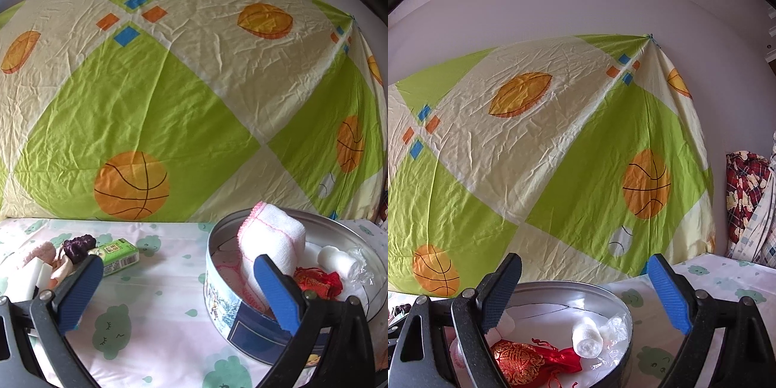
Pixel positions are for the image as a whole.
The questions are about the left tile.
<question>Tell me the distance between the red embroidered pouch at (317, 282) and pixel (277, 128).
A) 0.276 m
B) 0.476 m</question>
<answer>A)</answer>
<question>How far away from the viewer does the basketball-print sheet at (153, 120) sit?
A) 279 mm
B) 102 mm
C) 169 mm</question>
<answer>A)</answer>
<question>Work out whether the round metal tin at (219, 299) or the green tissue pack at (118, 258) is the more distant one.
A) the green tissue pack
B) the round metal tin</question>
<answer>A)</answer>
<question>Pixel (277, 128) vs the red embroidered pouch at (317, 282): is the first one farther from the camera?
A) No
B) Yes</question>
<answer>B)</answer>
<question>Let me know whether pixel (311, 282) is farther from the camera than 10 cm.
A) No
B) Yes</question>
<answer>B)</answer>
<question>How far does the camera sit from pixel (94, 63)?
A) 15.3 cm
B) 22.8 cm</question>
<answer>B)</answer>
